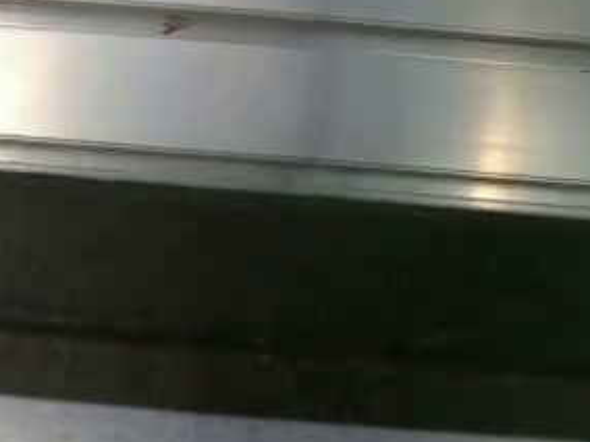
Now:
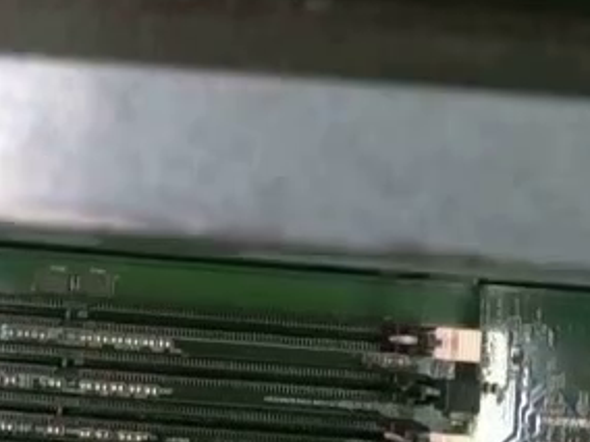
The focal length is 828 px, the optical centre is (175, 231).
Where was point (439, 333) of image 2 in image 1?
hidden
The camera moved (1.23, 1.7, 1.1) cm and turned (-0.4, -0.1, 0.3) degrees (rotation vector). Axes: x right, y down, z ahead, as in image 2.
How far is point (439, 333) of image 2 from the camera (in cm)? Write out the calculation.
Match in image 1: hidden, so can't triangulate
Depth ~ 16.5 cm
